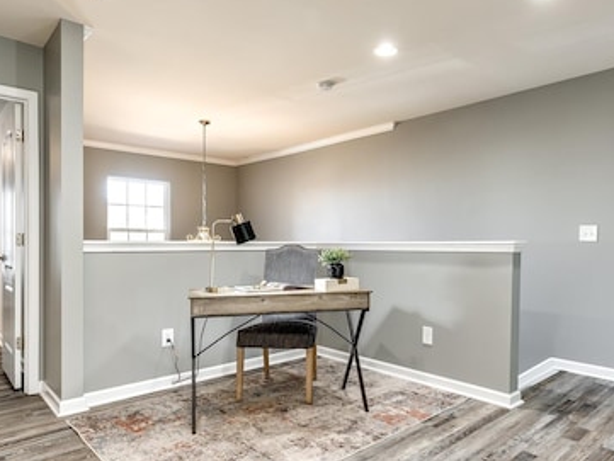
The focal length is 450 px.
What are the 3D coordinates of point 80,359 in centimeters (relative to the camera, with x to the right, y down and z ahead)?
(-141, 82, 294)

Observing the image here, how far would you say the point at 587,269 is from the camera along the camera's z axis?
344cm

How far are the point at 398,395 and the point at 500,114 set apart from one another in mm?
2734

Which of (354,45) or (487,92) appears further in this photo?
(487,92)

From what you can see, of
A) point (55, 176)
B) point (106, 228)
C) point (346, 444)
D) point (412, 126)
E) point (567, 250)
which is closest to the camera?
point (346, 444)

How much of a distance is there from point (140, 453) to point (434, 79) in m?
3.41

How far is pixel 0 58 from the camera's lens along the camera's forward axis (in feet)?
10.5

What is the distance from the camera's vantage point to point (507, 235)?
401 cm

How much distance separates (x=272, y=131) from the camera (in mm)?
5690

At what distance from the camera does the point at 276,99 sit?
4449mm

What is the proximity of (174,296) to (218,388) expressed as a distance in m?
0.74

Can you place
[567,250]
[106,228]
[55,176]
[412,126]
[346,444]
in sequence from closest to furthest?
[346,444] < [55,176] < [567,250] < [412,126] < [106,228]

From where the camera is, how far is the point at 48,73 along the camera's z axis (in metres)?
3.24

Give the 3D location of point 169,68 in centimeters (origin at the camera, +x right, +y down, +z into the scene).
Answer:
(-107, -128, 371)

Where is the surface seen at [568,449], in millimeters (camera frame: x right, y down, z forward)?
(1373, 1146, 2190)

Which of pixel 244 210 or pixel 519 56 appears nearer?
pixel 519 56

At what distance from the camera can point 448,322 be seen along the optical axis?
3.13m

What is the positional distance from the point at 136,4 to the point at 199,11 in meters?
0.35

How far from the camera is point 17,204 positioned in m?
3.35

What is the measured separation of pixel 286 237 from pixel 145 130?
2.39m

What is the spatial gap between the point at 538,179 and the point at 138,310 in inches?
134

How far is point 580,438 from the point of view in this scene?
7.60 feet

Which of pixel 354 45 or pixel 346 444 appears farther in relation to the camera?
pixel 354 45
